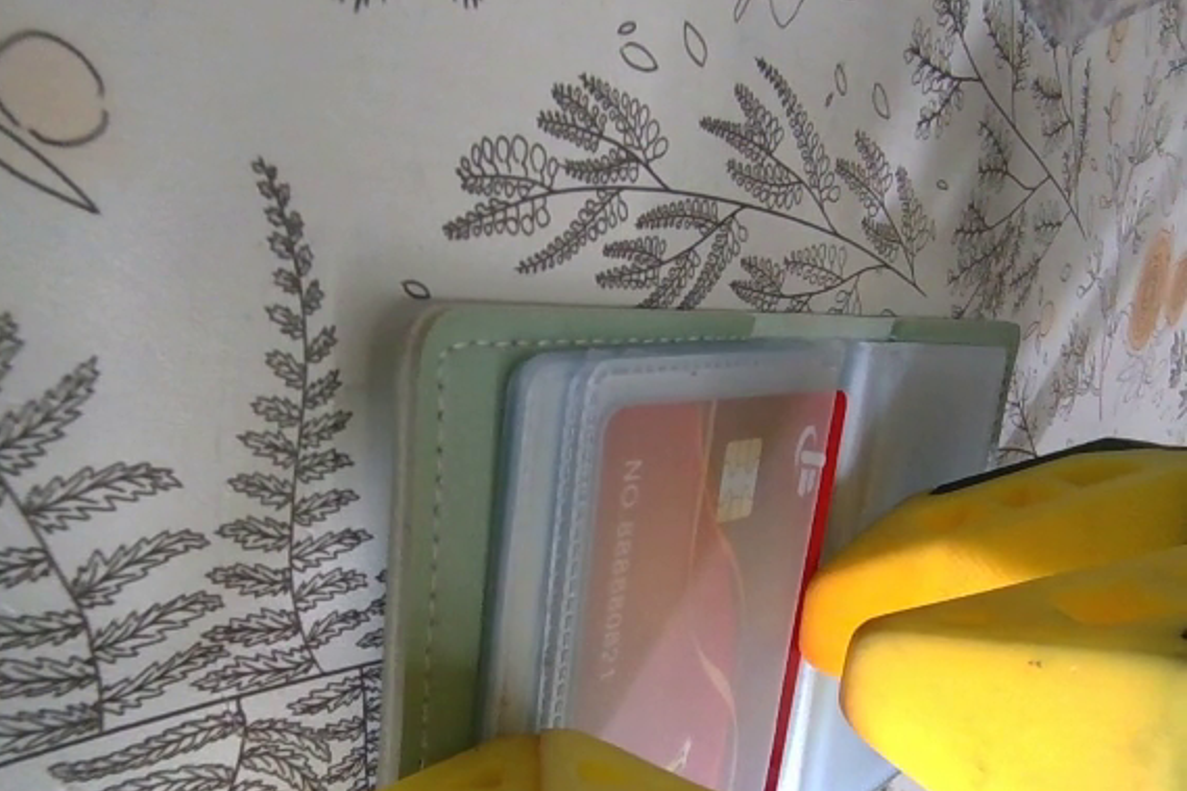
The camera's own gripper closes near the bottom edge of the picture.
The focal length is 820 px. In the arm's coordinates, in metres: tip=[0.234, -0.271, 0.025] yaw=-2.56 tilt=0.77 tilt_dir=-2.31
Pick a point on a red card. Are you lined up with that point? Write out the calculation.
Red card: pixel (708, 581)
Going straight down, the gripper lands at: (484, 737)
Gap right in the picture ≈ 0.030 m
Gap up in the picture ≈ 0.015 m
Picture right, in the arm's axes = (cos(yaw), sin(yaw)) = (cos(-2.56), sin(-2.56)) = (-0.836, -0.549)
Picture up, in the arm's axes = (-sin(yaw), cos(yaw)) = (0.549, -0.836)
Move = gap right × picture right + gap up × picture up = 0.030 × (-0.836, -0.549) + 0.015 × (0.549, -0.836) = (-0.017, -0.029) m
Target = tip + move = (0.234, -0.271) + (-0.017, -0.029) = (0.217, -0.300) m
Distance to move = √((-0.017)² + (-0.029)²) = 0.034 m
Lined up (within 0.02 m)? 0.034 ≥ 0.02, so no
